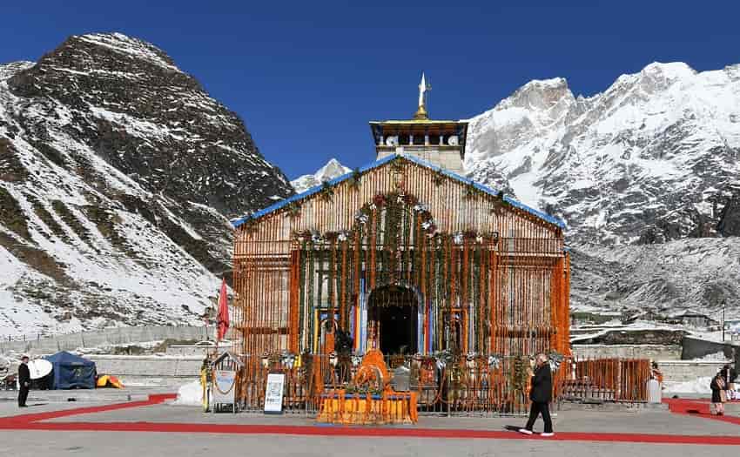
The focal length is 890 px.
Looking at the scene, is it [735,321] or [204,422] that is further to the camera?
[735,321]

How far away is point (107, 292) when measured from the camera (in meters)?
75.1

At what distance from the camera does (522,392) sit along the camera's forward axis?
20.6 m

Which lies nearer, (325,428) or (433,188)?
(325,428)

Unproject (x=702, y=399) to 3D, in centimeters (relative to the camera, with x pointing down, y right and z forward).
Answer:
(586, 1141, 3041)

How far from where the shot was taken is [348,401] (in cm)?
1803

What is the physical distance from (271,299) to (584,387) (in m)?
9.68

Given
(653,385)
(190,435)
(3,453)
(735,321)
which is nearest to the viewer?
(3,453)

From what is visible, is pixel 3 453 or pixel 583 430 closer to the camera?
pixel 3 453

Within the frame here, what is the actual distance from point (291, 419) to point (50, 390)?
56.3 feet

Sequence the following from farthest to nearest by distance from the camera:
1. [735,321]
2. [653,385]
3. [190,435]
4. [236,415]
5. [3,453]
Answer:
[735,321] > [653,385] > [236,415] > [190,435] > [3,453]

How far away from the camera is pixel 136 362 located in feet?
130

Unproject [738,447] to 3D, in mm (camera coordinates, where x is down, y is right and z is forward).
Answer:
(3630, 6101, 14648)

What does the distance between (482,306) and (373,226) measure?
4.11 meters

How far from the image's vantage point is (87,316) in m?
67.2

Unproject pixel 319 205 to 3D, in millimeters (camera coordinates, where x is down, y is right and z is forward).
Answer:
(-711, -1572, 27797)

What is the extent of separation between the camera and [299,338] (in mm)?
26750

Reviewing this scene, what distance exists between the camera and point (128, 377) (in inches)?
1539

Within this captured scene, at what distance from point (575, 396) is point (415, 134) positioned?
16.4m

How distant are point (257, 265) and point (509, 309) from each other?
779 centimetres

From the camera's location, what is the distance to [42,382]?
110 feet

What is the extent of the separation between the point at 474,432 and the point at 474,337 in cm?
1013

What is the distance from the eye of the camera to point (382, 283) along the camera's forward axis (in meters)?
26.8
